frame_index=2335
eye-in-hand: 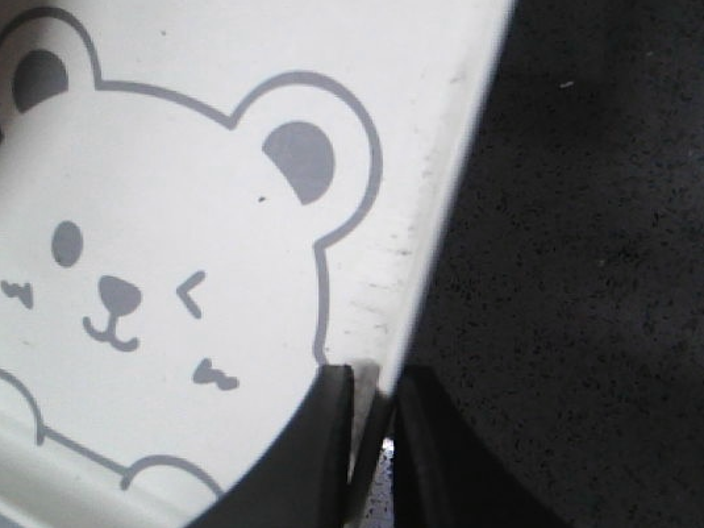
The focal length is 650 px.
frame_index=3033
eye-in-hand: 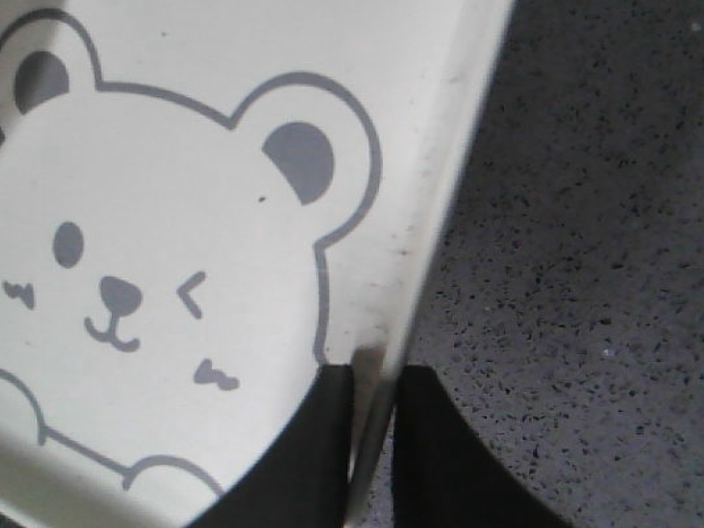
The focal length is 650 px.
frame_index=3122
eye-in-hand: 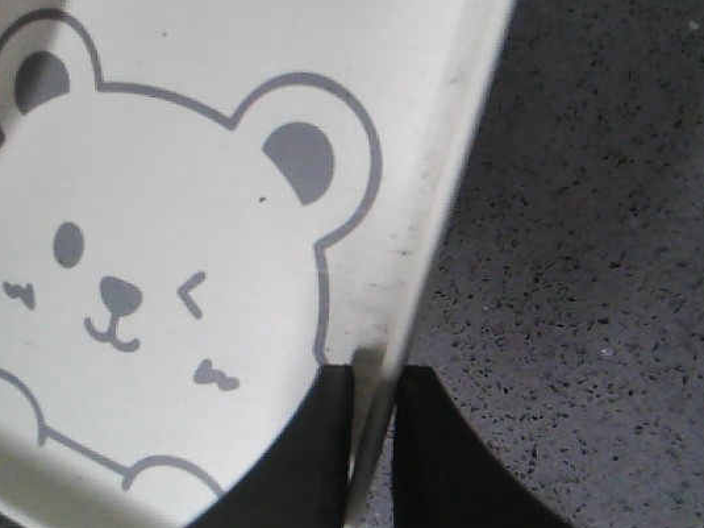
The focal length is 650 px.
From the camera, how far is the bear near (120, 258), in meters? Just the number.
0.142
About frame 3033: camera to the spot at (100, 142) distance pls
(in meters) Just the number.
0.143
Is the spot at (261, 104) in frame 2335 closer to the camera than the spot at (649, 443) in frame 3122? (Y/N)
Y
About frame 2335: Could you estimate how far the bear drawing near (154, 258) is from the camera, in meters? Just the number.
0.138
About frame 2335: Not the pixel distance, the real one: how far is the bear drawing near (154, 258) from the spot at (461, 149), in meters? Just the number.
0.068
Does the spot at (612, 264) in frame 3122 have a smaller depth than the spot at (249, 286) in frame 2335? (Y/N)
N
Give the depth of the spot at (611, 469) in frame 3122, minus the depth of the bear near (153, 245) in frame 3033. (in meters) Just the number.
0.088
